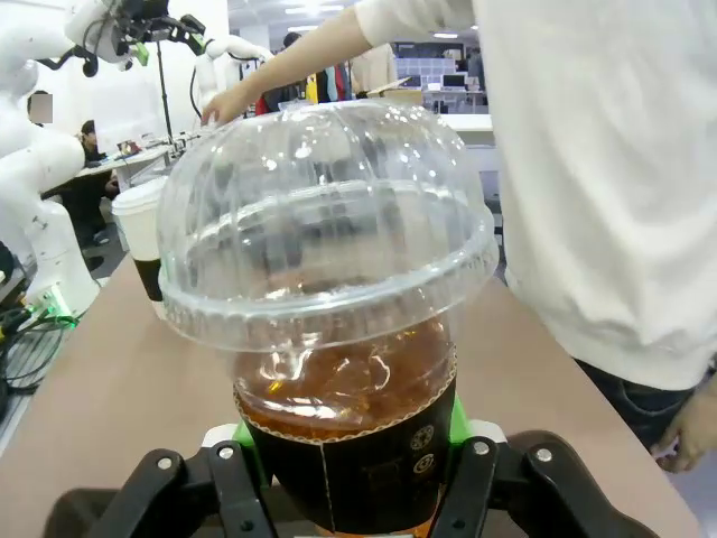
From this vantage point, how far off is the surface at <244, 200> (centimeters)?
I'd estimate 8.2 cm.
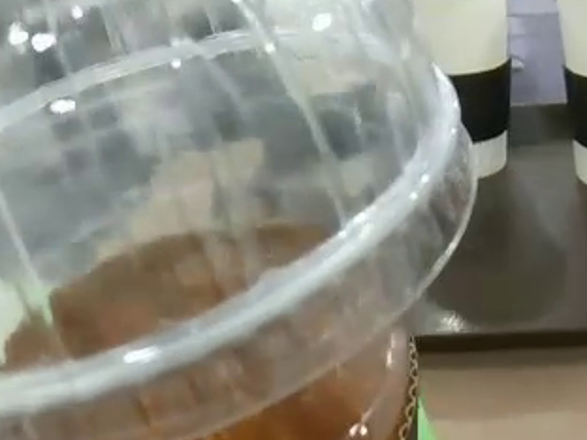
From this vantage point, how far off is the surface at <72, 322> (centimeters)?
I'd estimate 6.8 cm.
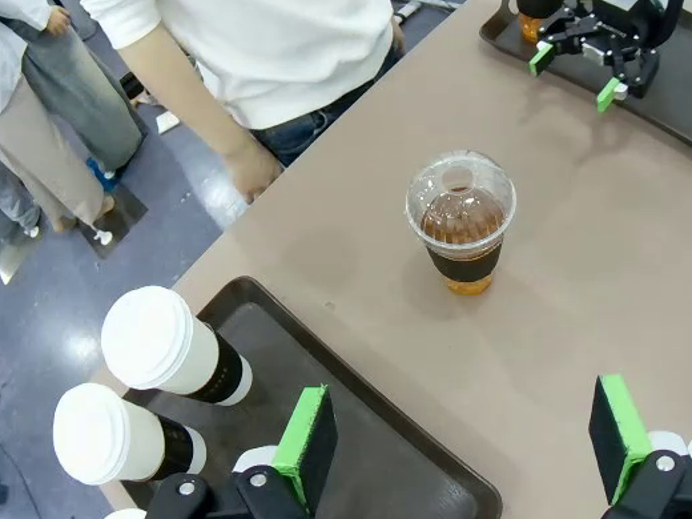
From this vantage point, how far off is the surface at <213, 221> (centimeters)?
I'd estimate 181.1 cm.
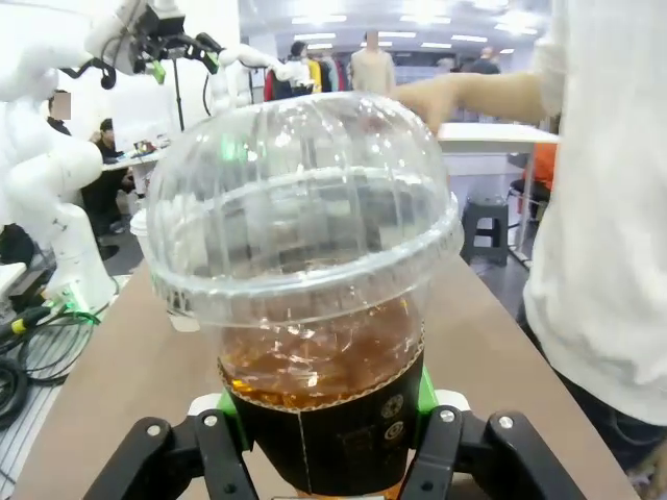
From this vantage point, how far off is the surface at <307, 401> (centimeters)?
I'd estimate 9.1 cm.
